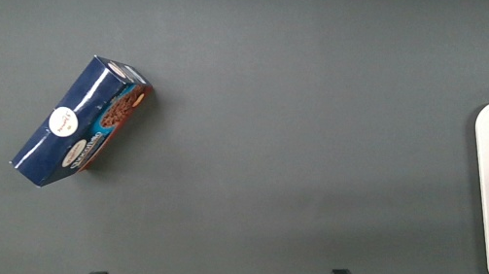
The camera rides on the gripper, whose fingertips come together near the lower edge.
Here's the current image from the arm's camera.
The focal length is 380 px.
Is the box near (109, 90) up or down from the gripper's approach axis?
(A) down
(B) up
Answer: (B)
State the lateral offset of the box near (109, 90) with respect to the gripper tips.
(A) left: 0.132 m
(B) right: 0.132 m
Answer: (A)
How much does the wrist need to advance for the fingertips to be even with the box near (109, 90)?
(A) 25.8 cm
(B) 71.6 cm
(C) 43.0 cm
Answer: (A)
